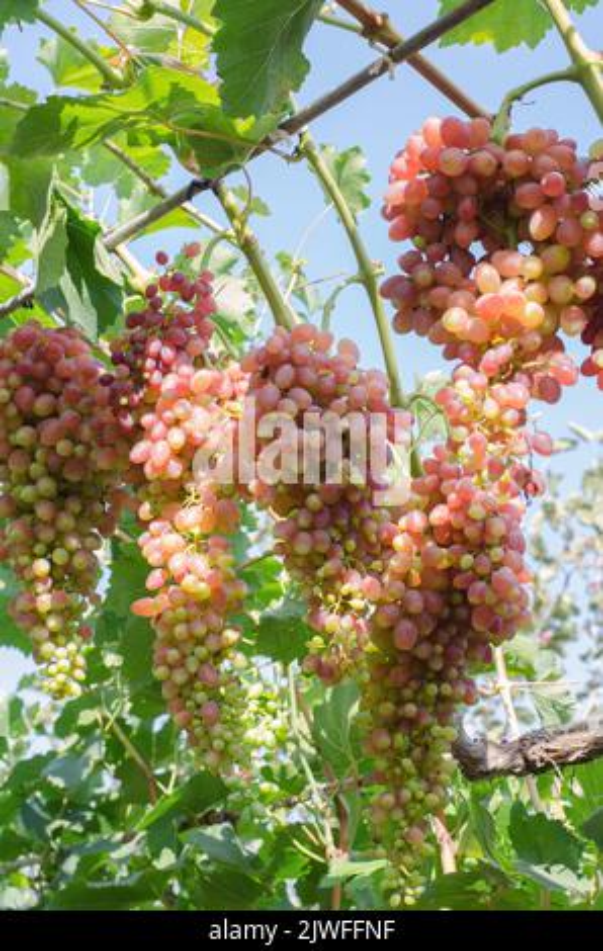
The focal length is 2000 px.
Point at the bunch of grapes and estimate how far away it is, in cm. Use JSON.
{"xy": [444, 606], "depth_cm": 109.9}
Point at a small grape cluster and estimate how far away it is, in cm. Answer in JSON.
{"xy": [189, 512], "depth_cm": 114.5}
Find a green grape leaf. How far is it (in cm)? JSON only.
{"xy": [146, 114], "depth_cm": 132.3}
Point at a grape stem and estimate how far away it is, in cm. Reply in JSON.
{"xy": [361, 260], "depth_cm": 132.8}
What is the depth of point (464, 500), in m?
1.069
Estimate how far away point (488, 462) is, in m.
1.056
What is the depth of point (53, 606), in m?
1.158
